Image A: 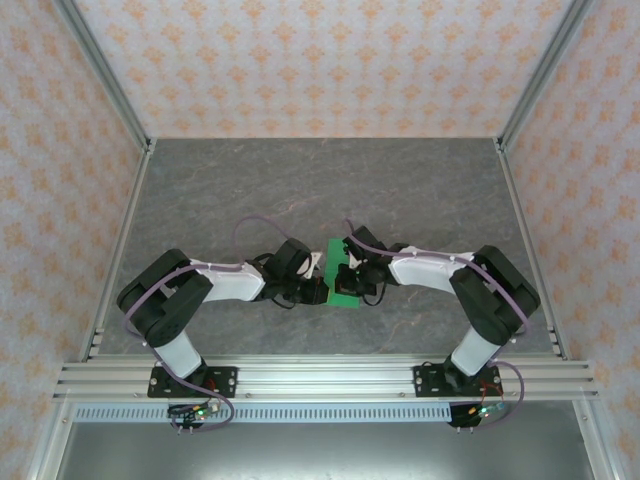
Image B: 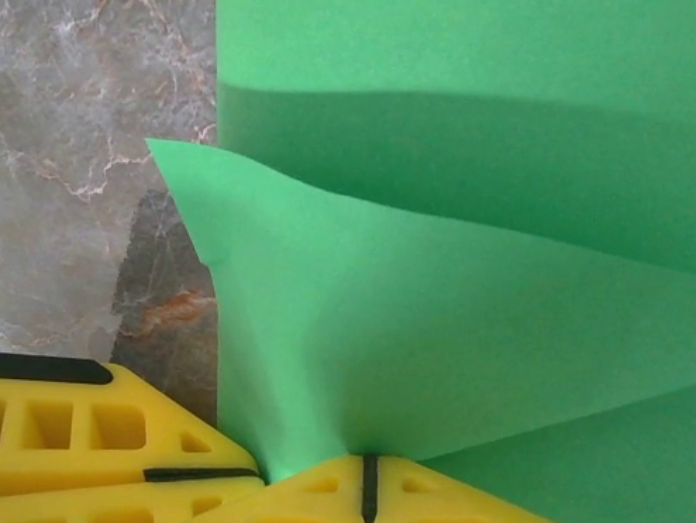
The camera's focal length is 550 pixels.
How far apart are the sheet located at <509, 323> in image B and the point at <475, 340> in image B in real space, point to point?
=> 0.6 centimeters.
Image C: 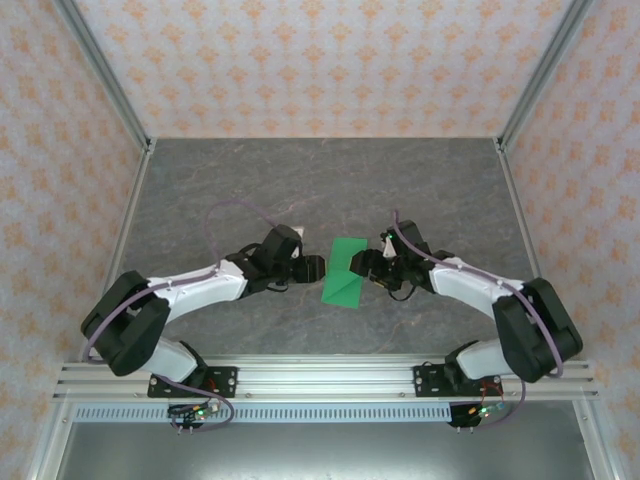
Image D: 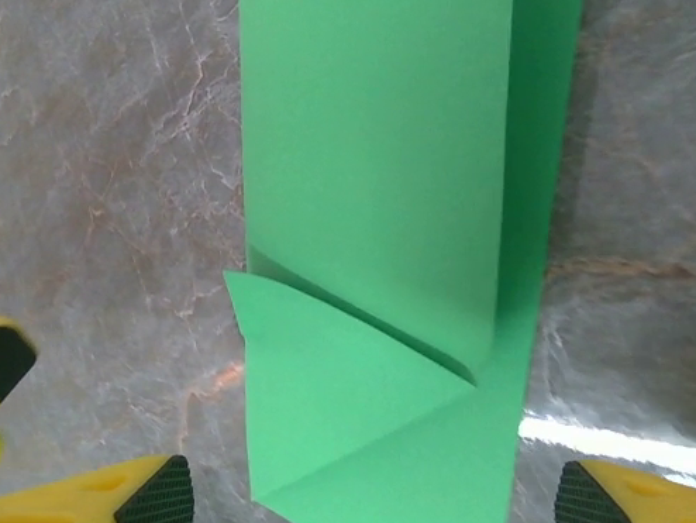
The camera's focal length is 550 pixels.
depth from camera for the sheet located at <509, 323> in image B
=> 7.2 centimeters.
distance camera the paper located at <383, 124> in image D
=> 13.2 centimeters.
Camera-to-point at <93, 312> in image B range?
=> 13.0 centimeters.
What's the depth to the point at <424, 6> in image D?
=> 12.0 centimeters.
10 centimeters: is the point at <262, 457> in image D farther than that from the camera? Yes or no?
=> Yes.
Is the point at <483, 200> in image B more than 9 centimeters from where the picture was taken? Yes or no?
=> No.
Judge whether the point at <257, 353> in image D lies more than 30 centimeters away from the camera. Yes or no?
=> No.
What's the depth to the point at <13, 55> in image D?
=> 27.9 centimeters.
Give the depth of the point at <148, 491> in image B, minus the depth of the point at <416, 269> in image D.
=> -3.8 centimeters.
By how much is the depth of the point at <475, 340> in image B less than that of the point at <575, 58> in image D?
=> 2.7 centimeters.
